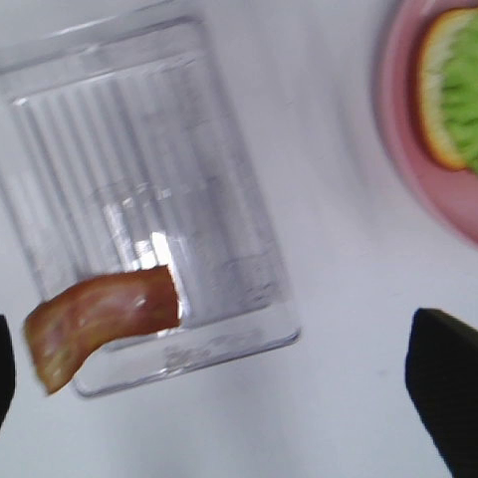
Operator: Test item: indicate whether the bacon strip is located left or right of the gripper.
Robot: Left
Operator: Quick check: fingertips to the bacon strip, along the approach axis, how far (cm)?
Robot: 17.0 cm
